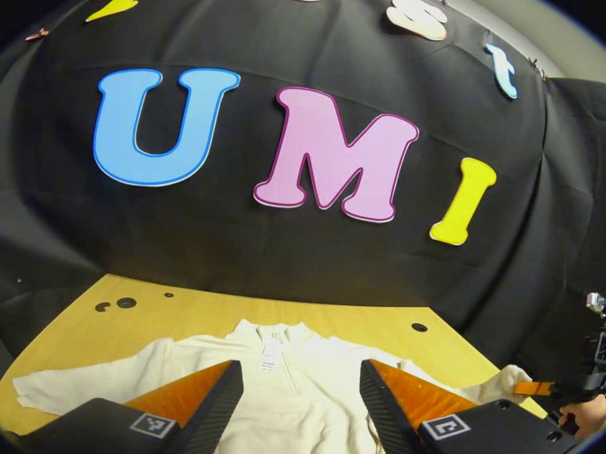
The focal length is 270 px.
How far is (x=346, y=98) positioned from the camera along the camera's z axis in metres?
0.525

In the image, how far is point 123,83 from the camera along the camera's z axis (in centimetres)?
39.1

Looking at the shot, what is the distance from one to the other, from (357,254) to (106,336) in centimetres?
66.1

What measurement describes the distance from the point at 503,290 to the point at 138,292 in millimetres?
1211

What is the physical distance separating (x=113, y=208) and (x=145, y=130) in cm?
23.4

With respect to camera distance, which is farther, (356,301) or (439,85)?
(356,301)

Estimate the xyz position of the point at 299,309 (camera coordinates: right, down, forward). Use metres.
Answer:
(-0.010, 0.256, 0.680)

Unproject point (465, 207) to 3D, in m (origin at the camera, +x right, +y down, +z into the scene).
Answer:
(0.481, -0.078, 0.668)

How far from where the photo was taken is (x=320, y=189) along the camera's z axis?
595mm

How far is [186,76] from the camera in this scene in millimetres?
434

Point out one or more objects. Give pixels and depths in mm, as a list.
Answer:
- cream long-sleeved garment [287,422]: 284 mm
- wooden table [353,320]: 659 mm

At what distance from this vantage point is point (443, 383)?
40.6cm

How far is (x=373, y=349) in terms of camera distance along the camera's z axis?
1.703 ft

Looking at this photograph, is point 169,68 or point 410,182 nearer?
point 169,68

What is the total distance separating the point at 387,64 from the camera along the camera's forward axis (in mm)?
501

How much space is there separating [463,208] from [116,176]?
91.9cm

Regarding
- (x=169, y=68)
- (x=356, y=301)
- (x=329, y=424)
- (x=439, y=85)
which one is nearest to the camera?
(x=329, y=424)

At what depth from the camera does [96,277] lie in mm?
598
